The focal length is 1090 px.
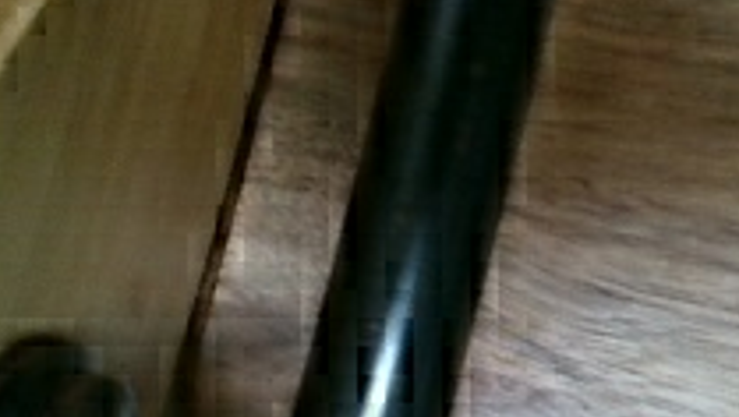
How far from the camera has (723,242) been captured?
0.662ft

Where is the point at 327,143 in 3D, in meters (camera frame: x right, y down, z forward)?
(-0.008, -0.013, 0.216)

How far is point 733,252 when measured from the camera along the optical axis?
0.201 meters

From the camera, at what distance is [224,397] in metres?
0.212

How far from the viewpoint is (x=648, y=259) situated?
20.4cm

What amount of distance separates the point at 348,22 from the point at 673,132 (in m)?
0.067

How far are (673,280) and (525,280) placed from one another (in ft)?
0.092

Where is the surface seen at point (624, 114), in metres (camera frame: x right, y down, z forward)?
(0.049, -0.018, 0.207)

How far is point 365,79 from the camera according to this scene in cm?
21.6

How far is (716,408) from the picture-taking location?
0.198 m

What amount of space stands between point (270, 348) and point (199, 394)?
0.052 ft

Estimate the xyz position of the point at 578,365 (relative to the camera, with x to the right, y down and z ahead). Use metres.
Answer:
(0.039, 0.030, 0.204)

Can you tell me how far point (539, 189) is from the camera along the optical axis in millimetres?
208

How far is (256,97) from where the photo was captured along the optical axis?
21.9 centimetres

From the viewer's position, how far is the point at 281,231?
8.46 inches

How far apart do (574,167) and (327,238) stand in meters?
0.050
